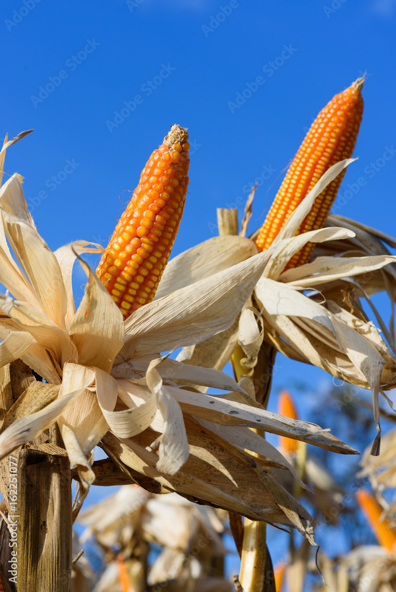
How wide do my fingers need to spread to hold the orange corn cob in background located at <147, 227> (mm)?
43
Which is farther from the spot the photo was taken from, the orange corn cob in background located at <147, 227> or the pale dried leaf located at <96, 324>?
orange corn cob in background
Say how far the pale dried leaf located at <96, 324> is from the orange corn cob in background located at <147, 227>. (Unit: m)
0.11
